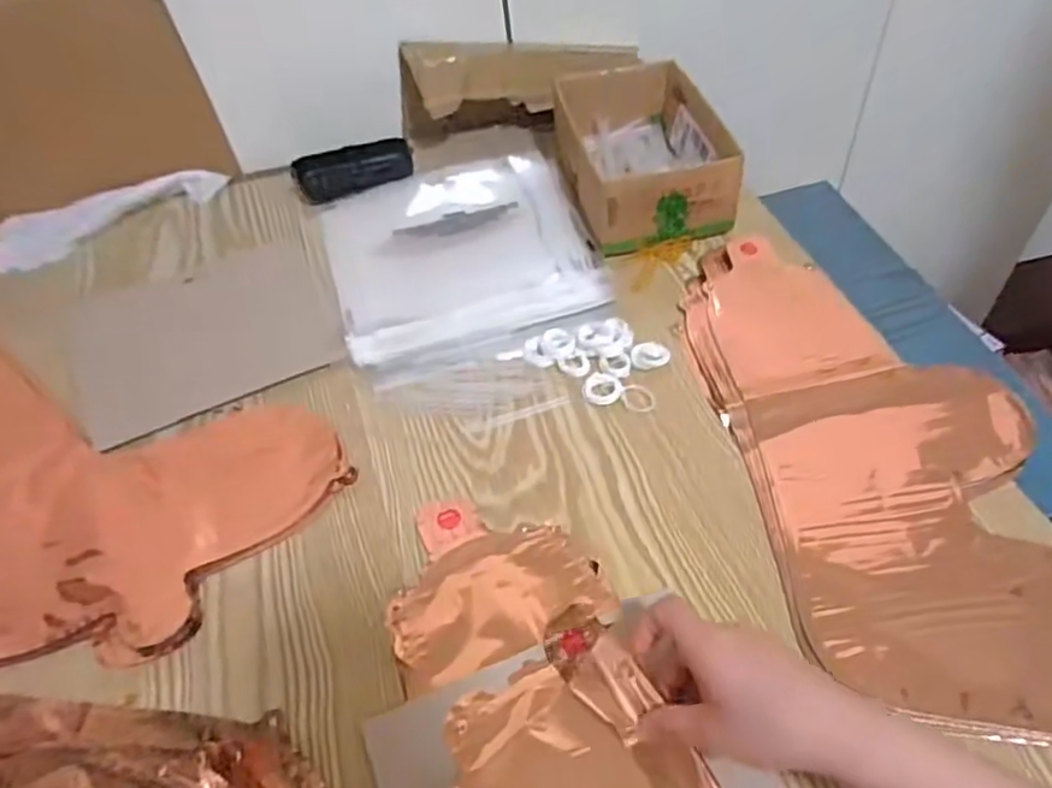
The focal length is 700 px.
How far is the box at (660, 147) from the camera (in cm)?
63.4
